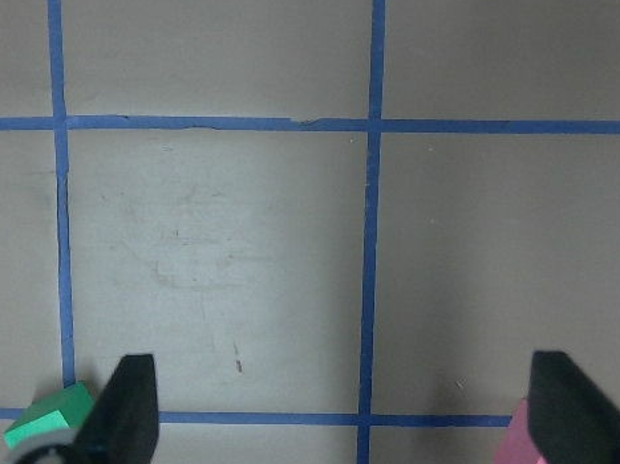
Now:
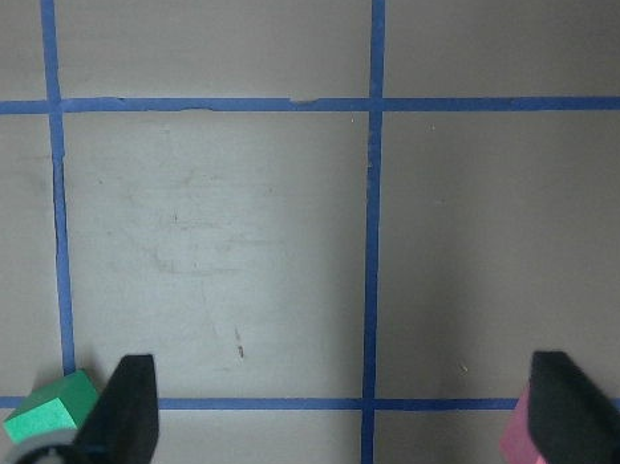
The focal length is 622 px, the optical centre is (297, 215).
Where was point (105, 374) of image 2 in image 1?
[104, 383]
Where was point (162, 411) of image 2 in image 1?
[161, 423]
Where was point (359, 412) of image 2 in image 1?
[355, 428]
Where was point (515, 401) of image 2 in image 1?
[509, 418]
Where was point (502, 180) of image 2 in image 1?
[497, 201]
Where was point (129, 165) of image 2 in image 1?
[132, 181]
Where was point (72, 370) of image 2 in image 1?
[72, 382]
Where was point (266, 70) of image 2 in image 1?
[267, 91]
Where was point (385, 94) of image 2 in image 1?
[384, 116]
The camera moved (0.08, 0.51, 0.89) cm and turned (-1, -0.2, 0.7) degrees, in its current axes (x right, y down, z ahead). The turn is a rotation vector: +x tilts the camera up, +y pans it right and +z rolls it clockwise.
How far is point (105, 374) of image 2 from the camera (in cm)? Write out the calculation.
Match in image 1: (104, 383)
Lens distortion: small
With the camera's turn undone = (104, 383) rotated by (1, 0.2, -0.7) degrees = (109, 374)
Disparity in x = 109 − 105 = 4 px, too small to triangulate
Estimated depth ≈ 49.6 cm
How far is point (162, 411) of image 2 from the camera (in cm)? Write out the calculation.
Match in image 1: (161, 423)
Lens distortion: small
With the camera's turn undone = (161, 423) rotated by (1, 0.2, -0.7) degrees = (167, 412)
Disparity in x = 167 − 162 = 5 px, too small to triangulate
Estimated depth ≈ 50.1 cm
